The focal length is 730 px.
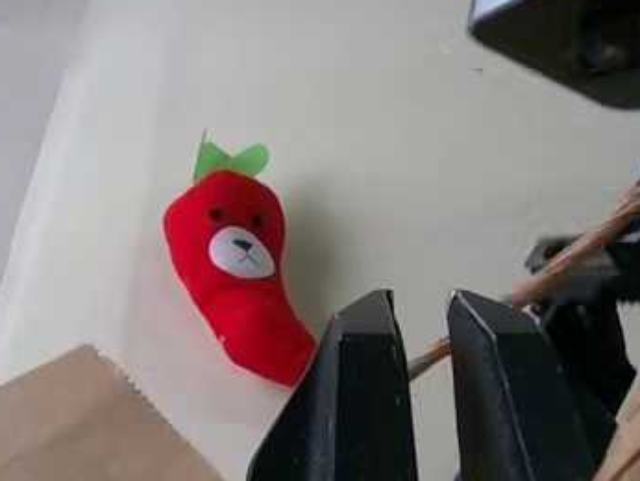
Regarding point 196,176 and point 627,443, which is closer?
point 627,443

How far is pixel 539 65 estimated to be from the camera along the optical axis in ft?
0.342

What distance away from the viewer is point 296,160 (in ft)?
1.219

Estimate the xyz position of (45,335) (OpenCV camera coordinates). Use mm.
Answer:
(-108, 38, 293)

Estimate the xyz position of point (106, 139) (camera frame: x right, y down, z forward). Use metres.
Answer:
(-0.112, -0.053, 0.396)

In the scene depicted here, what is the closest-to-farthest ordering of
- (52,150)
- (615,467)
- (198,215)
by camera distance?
(615,467), (198,215), (52,150)

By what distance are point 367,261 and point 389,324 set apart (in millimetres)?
228

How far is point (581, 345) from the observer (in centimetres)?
14.1

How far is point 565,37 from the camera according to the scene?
9.8 centimetres

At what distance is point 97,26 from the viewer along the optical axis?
503 millimetres

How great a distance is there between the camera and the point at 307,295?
0.301m

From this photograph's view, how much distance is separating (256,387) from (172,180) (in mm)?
137

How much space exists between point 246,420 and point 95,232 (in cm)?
13.0

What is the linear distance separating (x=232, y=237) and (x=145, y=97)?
18.1cm

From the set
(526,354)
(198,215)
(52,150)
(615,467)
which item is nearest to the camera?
(615,467)

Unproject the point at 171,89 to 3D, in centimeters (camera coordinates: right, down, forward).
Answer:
(-8.5, -8.6, 43.2)

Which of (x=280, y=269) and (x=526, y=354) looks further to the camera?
(x=280, y=269)

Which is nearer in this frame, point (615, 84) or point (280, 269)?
point (615, 84)

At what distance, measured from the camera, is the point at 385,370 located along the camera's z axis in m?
0.075

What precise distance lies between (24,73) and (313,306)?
27.2 cm

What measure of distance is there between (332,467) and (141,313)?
0.246 metres

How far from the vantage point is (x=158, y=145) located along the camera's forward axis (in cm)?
38.9

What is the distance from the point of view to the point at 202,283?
272mm
